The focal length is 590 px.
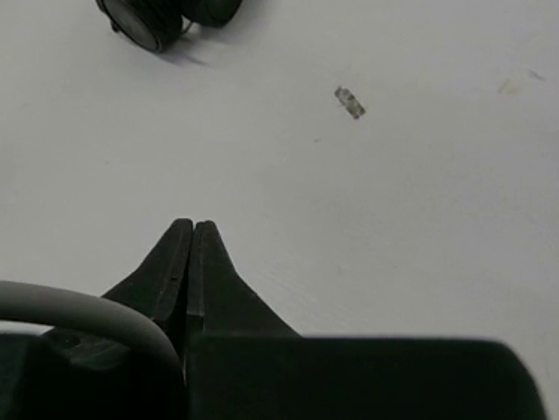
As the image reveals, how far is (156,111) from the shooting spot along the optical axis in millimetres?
439

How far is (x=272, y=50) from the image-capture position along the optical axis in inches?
17.40

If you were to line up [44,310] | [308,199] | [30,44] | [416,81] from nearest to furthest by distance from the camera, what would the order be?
[44,310] < [308,199] < [416,81] < [30,44]

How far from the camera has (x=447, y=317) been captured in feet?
1.03

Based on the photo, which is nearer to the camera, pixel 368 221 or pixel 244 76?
pixel 368 221

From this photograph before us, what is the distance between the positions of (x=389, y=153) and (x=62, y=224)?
22.8 cm

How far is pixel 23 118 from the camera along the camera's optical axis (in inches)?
18.62

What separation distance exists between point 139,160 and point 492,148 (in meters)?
0.23

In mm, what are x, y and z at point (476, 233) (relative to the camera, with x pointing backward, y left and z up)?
(-333, -105, -12)

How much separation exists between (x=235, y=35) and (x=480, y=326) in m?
0.28

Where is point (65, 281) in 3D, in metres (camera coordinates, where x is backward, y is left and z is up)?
(-0.379, 0.142, -0.047)

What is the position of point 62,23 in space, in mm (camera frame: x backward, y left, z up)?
(-530, 208, 178)

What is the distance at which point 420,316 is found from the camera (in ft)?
1.04

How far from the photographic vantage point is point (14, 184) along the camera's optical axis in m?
0.44

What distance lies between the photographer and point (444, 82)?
0.39m

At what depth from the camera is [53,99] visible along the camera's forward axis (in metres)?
0.48

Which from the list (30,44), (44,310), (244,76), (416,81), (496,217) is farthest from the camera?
(30,44)

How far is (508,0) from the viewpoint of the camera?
411 millimetres

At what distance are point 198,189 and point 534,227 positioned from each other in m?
0.20

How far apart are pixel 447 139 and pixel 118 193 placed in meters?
0.22

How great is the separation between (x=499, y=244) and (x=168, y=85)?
10.41 inches

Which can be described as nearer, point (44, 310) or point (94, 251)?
point (44, 310)

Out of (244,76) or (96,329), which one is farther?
(244,76)
